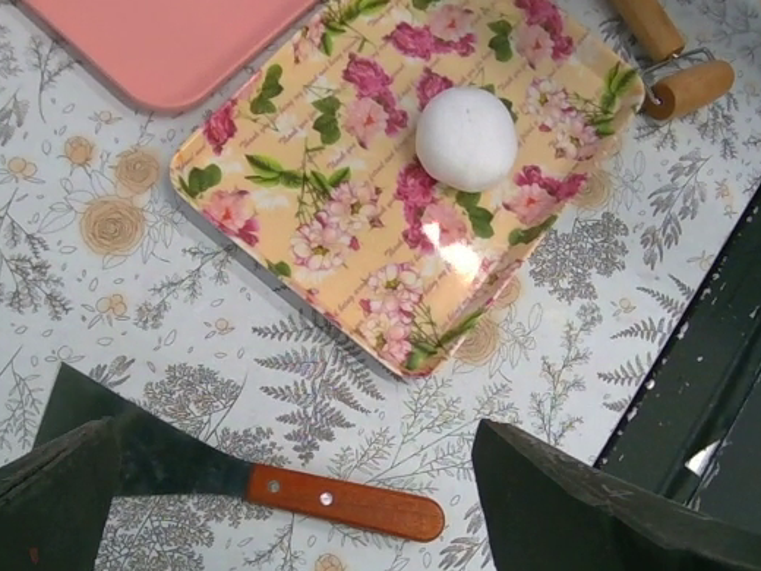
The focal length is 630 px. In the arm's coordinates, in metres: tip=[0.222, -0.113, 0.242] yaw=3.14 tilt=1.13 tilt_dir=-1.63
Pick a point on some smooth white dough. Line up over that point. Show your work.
Smooth white dough: at (464, 128)
Where the gripper would land: (255, 484)
Offset right in the image ≈ 0.125 m
Offset up in the image ≈ 0.218 m
Image right, in the arm's axes = (cos(yaw), sin(yaw)) = (cos(3.14), sin(3.14)) = (-1.000, 0.002)
Image up, in the arm's axes = (-sin(yaw), cos(yaw)) = (-0.002, -1.000)
Move = offset right · image right + offset up · image up = 0.125 · (-1.000, 0.002) + 0.218 · (-0.002, -1.000) = (-0.125, -0.218) m
Goal = tip + move = (0.222, -0.113) + (-0.125, -0.218) = (0.097, -0.331) m
Distance to move = √((-0.125)² + (-0.218)²) = 0.251 m
Lined up before the move (within 0.02 m)? 0.251 ≥ 0.02, so no
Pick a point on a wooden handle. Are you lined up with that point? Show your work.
Wooden handle: at (395, 513)
Where the gripper would land: (255, 484)
Offset right in the image ≈ 0.081 m
Offset up in the image ≈ -0.016 m
Image right, in the arm's axes = (cos(yaw), sin(yaw)) = (cos(3.14), sin(3.14)) = (-1.000, 0.002)
Image up, in the arm's axes = (-sin(yaw), cos(yaw)) = (-0.002, -1.000)
Move = offset right · image right + offset up · image up = 0.081 · (-1.000, 0.002) + (-0.016) · (-0.002, -1.000) = (-0.081, 0.016) m
Goal = tip + move = (0.222, -0.113) + (-0.081, 0.016) = (0.141, -0.097) m
Distance to move = √((-0.081)² + 0.016²) = 0.083 m
Lined up (within 0.02 m)? 0.083 ≥ 0.02, so no
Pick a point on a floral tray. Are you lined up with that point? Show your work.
Floral tray: at (400, 252)
Where the gripper would land: (255, 484)
Offset right in the image ≈ 0.092 m
Offset up in the image ≈ 0.149 m
Image right, in the arm's axes = (cos(yaw), sin(yaw)) = (cos(3.14), sin(3.14)) = (-1.000, 0.002)
Image up, in the arm's axes = (-sin(yaw), cos(yaw)) = (-0.002, -1.000)
Move = offset right · image right + offset up · image up = 0.092 · (-1.000, 0.002) + 0.149 · (-0.002, -1.000) = (-0.092, -0.149) m
Goal = tip + move = (0.222, -0.113) + (-0.092, -0.149) = (0.130, -0.262) m
Distance to move = √((-0.092)² + (-0.149)²) = 0.175 m
Lined up (within 0.02 m)? 0.175 ≥ 0.02, so no
